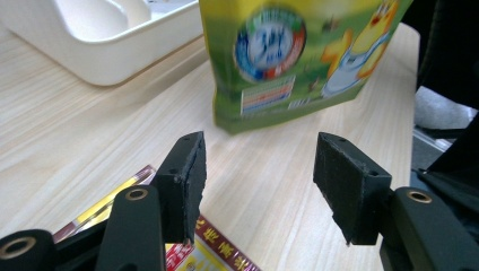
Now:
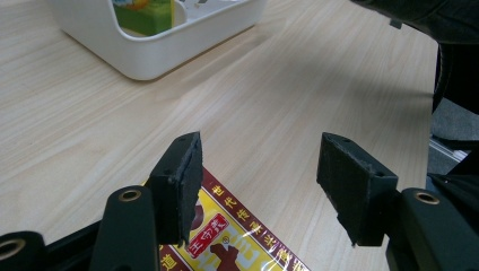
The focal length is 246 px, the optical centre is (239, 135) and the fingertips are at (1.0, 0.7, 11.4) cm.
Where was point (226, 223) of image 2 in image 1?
[192, 247]
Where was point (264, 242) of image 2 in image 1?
[235, 266]
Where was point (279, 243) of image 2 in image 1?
[252, 265]
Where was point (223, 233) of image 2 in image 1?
[187, 259]
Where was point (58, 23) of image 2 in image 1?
[2, 21]
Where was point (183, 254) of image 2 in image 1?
out of view
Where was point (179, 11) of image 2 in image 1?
[140, 7]
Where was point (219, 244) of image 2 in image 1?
out of view
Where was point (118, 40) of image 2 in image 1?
[70, 41]
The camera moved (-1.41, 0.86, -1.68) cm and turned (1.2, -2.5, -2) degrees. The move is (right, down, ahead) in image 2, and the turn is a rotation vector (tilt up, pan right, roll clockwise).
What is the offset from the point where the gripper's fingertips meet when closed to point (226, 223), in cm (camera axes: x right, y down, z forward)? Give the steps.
In image 1: (192, 247)
Lens distortion: small
With the camera's turn undone = (192, 247) rotated by (-1.2, 2.5, 2) degrees = (199, 251)
Shift in y = 251 - 223 = 28 px
Pixels from centre = 251 - 135 = 116 px
Depth = (focal length * move down - pixels from centre * move ahead) / shift = (246 * 0.86 - 116 * (-1.68)) / 28 = (211.56 - (-194.88)) / 28 = 406.44 / 28 = 14.5 cm
Right of the camera = (x - centre x) * depth / focal length = (226 - 239) * 14.5 / 246 = -0.8 cm
Down from the camera = (y - centre y) * depth / focal length = (223 - 135) * 14.5 / 246 = 5.2 cm
From the fingertips = (right, down, depth) - fingertips = (-0.8, 5.2, 14.5) - (1.0, 0.7, 11.4) = (-1.8, 4.5, 3.1) cm
Would closing now pinch that exact spot? no
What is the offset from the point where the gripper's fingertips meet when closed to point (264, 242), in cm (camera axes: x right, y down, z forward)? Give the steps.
In image 1: (235, 266)
Lens distortion: small
With the camera's turn undone = (235, 266) rotated by (-1.2, 2.5, 2) degrees = (241, 273)
Shift in y = 273 - 242 = 31 px
Pixels from centre = 273 - 135 = 138 px
Depth = (focal length * move down - pixels from centre * move ahead) / shift = (246 * 0.86 - 138 * (-1.68)) / 31 = (211.56 - (-231.84)) / 31 = 443.4 / 31 = 14.3 cm
Right of the camera = (x - centre x) * depth / focal length = (264 - 239) * 14.3 / 246 = 1.5 cm
Down from the camera = (y - centre y) * depth / focal length = (242 - 135) * 14.3 / 246 = 6.2 cm
From the fingertips = (right, down, depth) - fingertips = (1.5, 6.2, 14.3) - (1.0, 0.7, 11.4) = (0.5, 5.5, 2.9) cm
Would closing now pinch that exact spot? no
